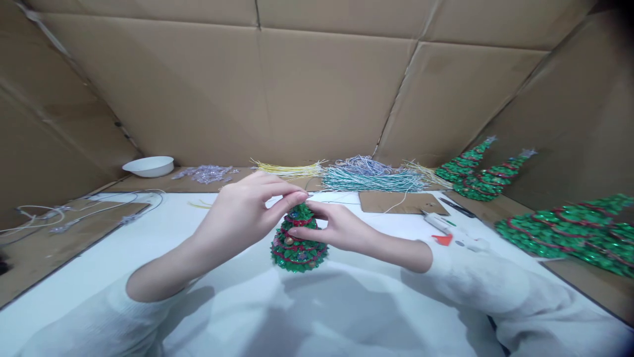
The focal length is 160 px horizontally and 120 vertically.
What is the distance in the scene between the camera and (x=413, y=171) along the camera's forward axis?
547 mm

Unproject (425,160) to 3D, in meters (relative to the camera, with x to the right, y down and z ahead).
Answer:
(0.437, -0.098, 0.613)

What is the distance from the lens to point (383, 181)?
0.469m

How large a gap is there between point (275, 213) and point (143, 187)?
535 mm

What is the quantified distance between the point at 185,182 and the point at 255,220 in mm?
469

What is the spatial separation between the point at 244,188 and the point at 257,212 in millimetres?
30

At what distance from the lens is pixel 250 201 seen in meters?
0.127

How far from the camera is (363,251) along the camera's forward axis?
0.561 ft

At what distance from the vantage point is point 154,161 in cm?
49.1

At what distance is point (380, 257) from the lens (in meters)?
0.170

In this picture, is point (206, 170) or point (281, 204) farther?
point (206, 170)

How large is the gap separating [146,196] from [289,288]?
0.467 meters

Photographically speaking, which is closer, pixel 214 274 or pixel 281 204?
pixel 281 204

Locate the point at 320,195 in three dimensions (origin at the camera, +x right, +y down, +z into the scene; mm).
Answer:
(15, 59, 433)

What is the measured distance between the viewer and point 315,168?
0.548m

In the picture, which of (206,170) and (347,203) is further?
(206,170)

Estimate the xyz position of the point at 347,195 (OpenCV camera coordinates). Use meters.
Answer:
(0.091, 0.060, 0.441)

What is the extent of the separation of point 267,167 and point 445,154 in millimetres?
673

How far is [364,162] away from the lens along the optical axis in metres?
0.519

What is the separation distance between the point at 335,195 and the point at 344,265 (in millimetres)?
220

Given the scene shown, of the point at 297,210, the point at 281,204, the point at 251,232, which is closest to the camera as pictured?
the point at 251,232

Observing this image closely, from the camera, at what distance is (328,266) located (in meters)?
0.266

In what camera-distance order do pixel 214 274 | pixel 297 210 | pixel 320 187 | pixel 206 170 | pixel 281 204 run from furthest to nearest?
pixel 206 170 → pixel 320 187 → pixel 214 274 → pixel 297 210 → pixel 281 204
